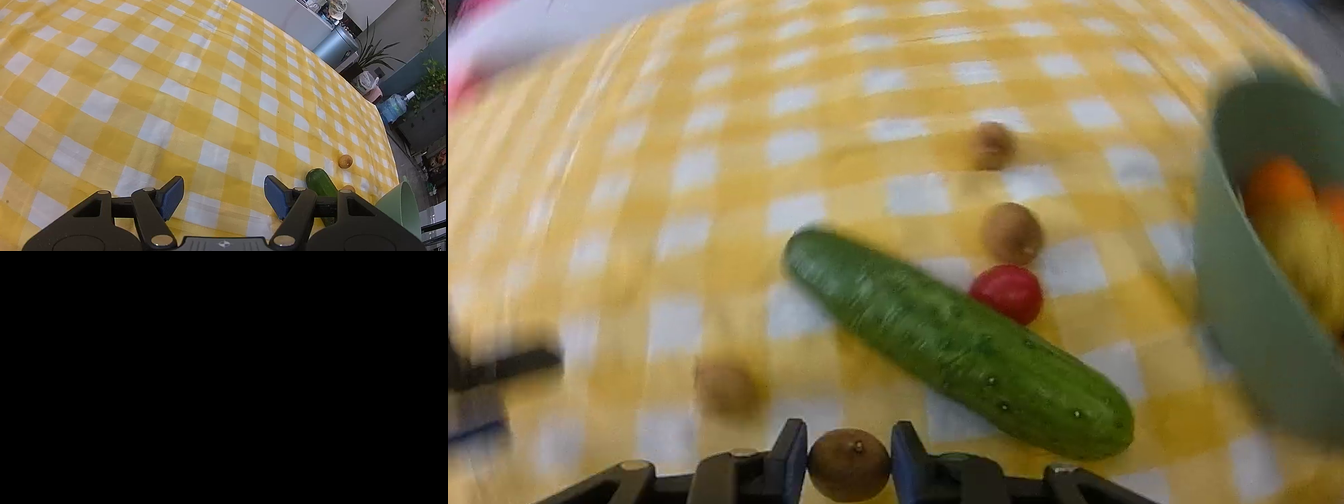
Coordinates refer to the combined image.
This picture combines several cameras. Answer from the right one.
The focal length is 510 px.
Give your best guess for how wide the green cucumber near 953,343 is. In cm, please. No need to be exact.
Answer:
about 4 cm
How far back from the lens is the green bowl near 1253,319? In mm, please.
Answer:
about 137 mm
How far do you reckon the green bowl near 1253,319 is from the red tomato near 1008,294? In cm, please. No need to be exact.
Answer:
about 10 cm
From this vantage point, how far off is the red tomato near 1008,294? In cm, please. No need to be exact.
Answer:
about 19 cm
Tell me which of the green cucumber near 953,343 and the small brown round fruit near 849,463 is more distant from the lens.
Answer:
the green cucumber
